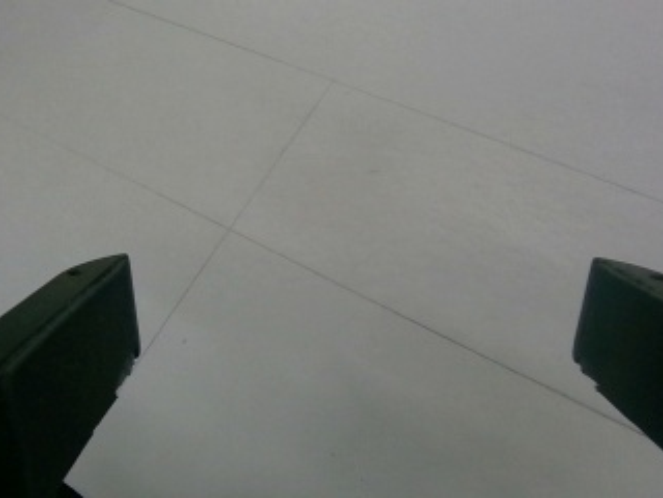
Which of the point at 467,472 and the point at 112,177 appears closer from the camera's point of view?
the point at 467,472

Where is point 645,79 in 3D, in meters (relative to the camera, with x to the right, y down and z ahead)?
(0.146, -0.079, 0.215)

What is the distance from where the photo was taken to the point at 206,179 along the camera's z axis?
20.2cm

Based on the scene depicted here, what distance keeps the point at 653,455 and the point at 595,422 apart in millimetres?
19

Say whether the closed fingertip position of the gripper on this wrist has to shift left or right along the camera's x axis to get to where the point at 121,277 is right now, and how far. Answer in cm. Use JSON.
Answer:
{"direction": "left", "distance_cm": 4.5}

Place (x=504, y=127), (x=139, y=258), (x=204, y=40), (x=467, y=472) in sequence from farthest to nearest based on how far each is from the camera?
(x=204, y=40) → (x=504, y=127) → (x=139, y=258) → (x=467, y=472)

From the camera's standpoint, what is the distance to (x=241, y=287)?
18.0 centimetres

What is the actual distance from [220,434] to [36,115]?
7.28 inches

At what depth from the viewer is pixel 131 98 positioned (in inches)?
8.78

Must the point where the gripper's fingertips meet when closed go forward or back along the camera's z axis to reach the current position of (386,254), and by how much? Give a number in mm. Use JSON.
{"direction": "forward", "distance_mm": 71}

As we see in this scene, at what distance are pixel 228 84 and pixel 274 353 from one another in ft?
0.452

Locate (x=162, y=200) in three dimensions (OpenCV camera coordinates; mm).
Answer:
(-76, -22, 198)

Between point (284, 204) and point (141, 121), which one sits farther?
point (141, 121)

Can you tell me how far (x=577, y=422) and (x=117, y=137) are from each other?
226 mm

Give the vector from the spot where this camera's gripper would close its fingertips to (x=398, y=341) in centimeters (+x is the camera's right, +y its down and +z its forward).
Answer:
(2.1, 2.8, 5.7)

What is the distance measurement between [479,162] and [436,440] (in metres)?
0.116

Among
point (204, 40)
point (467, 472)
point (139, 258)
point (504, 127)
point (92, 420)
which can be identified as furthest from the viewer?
point (204, 40)

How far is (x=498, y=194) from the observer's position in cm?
19.3

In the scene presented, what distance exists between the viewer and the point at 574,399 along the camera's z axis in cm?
16.0

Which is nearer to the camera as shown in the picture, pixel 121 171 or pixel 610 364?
pixel 610 364

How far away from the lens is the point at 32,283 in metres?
0.183

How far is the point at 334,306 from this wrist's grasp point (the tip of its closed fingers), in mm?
65

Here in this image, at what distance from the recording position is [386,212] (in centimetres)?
19.2

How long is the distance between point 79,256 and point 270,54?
136mm

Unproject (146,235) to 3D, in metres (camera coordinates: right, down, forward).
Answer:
(-0.080, -0.006, 0.191)

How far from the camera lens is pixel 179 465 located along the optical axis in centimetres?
15.5

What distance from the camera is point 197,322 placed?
0.175 meters
